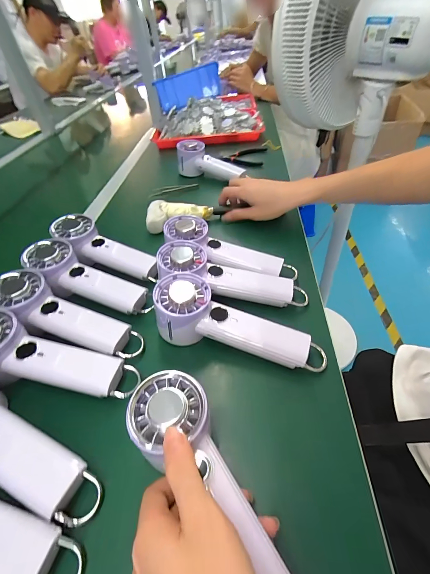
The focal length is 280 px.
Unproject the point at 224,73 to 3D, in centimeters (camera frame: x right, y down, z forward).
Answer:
(4.1, -96.0, 124.7)

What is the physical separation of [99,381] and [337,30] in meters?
0.678

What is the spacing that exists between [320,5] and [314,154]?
1110mm

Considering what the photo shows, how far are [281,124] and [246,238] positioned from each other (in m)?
1.074

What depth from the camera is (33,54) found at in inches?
65.92

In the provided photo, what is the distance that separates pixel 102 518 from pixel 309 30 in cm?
70.4

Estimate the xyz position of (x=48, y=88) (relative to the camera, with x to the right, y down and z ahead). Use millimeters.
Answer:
(-1145, -1367, 1909)

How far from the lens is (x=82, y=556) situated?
0.203 meters

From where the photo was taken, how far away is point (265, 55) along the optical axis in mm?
1408

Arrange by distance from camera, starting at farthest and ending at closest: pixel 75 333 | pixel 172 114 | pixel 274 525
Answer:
1. pixel 172 114
2. pixel 75 333
3. pixel 274 525

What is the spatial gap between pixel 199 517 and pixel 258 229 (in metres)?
0.423

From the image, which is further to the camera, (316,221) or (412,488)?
(316,221)

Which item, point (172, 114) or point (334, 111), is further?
point (172, 114)

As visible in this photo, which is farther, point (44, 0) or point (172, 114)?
point (44, 0)

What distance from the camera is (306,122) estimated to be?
0.610 meters

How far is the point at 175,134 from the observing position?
31.46 inches

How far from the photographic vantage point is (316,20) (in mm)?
456

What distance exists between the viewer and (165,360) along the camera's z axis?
32.3cm

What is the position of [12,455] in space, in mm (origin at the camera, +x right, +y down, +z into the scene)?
(-167, 139, 228)

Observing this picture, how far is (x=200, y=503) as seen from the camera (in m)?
0.158

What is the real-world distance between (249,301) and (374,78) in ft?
1.729

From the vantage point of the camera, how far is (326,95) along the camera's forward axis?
566 mm

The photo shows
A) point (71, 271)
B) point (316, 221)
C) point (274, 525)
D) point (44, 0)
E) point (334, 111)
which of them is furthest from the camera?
point (44, 0)
